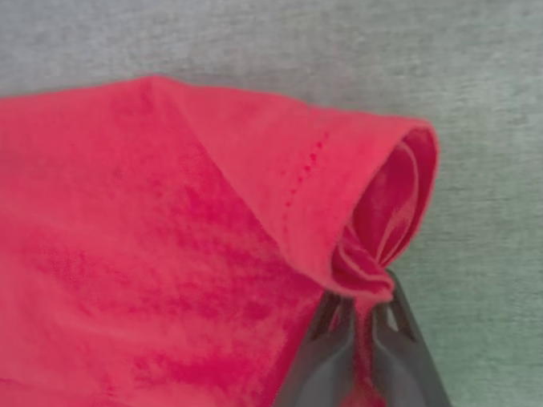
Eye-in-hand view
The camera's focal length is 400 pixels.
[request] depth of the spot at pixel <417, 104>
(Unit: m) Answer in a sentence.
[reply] The depth of the spot at pixel <417, 104> is 0.107 metres.
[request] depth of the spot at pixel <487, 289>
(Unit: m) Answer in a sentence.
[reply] The depth of the spot at pixel <487, 289> is 0.102 metres.
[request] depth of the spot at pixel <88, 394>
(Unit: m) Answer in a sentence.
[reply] The depth of the spot at pixel <88, 394> is 0.138 metres.
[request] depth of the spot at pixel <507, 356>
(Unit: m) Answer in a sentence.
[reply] The depth of the spot at pixel <507, 356> is 0.102 metres.
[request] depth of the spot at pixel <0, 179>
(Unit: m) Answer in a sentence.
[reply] The depth of the spot at pixel <0, 179> is 0.142 metres.
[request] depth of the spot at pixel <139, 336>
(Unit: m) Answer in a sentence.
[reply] The depth of the spot at pixel <139, 336> is 0.130 metres.
